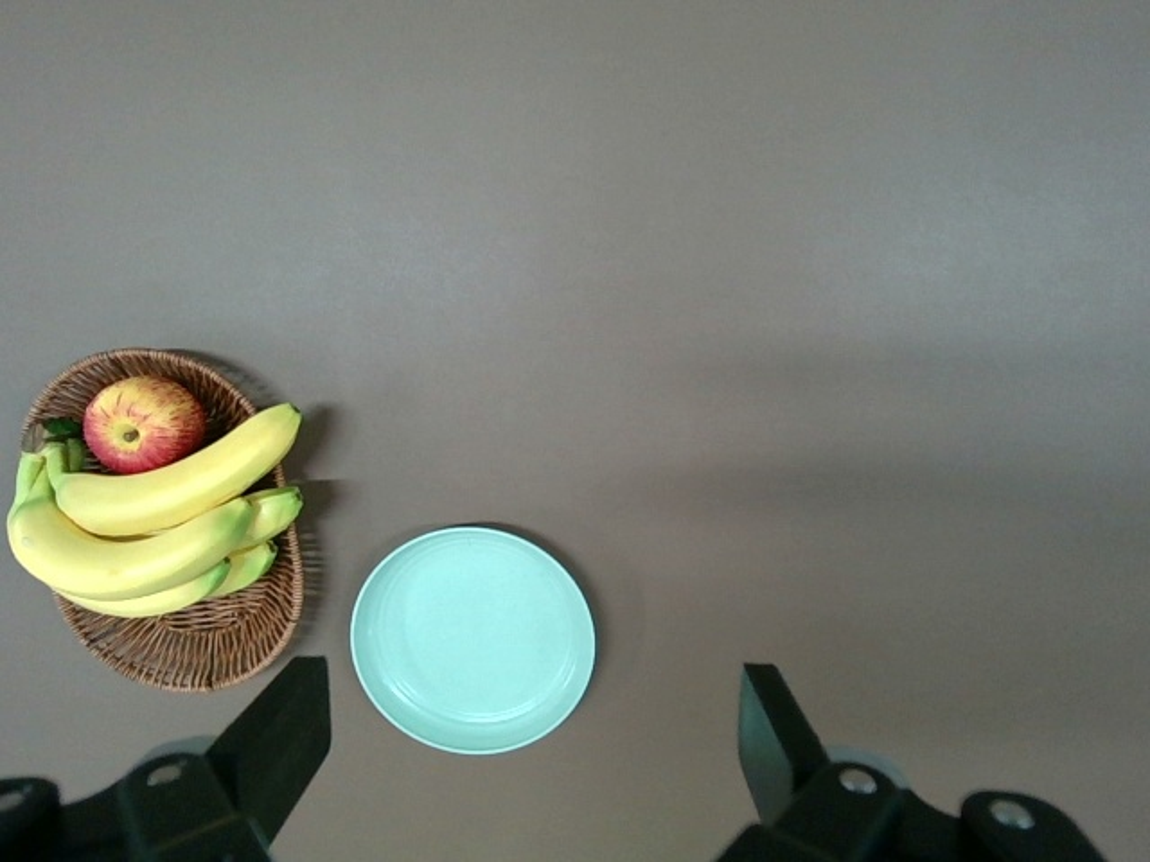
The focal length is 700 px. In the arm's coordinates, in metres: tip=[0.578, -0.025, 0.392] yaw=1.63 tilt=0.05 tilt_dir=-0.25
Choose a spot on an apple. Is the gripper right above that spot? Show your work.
Apple: at (146, 421)
Where the gripper would land: (576, 448)
Error right in the picture ≈ -0.299 m
Error up in the picture ≈ 0.035 m
Picture right, in the arm's axes = (cos(yaw), sin(yaw)) = (cos(1.63), sin(1.63)) = (-0.059, 0.998)
Picture up, in the arm's axes = (-sin(yaw), cos(yaw)) = (-0.998, -0.059)
Move = error right × picture right + error up × picture up = -0.299 × (-0.059, 0.998) + 0.035 × (-0.998, -0.059) = (-0.017, -0.300) m
Goal = tip + move = (0.578, -0.025) + (-0.017, -0.300) = (0.561, -0.325) m
Distance to move = √((-0.017)² + (-0.300)²) = 0.300 m
Lined up (within 0.02 m)? 0.300 ≥ 0.02, so no
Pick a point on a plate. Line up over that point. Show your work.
Plate: at (473, 629)
Where the gripper would land: (576, 448)
Error right in the picture ≈ -0.088 m
Error up in the picture ≈ -0.153 m
Picture right, in the arm's axes = (cos(yaw), sin(yaw)) = (cos(1.63), sin(1.63)) = (-0.059, 0.998)
Picture up, in the arm's axes = (-sin(yaw), cos(yaw)) = (-0.998, -0.059)
Move = error right × picture right + error up × picture up = -0.088 × (-0.059, 0.998) + (-0.153) × (-0.998, -0.059) = (0.158, -0.079) m
Goal = tip + move = (0.578, -0.025) + (0.158, -0.079) = (0.736, -0.104) m
Distance to move = √(0.158² + (-0.079)²) = 0.177 m
Lined up already (within 0.02 m)? 0.177 ≥ 0.02, so no
